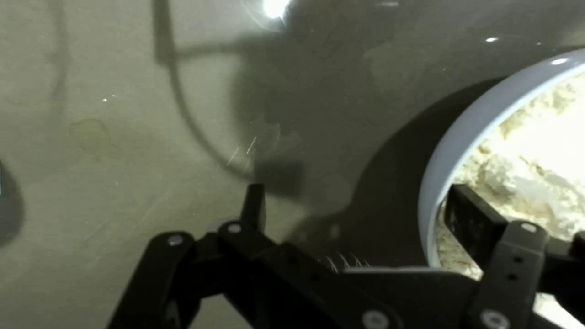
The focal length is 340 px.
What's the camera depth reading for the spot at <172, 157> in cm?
23.1 centimeters
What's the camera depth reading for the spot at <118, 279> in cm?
27.6 centimeters
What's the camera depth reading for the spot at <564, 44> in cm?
18.8 centimeters
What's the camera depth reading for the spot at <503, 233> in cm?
11.7 centimeters
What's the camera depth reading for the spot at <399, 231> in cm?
24.3 centimeters
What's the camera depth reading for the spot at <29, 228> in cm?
26.2 centimeters
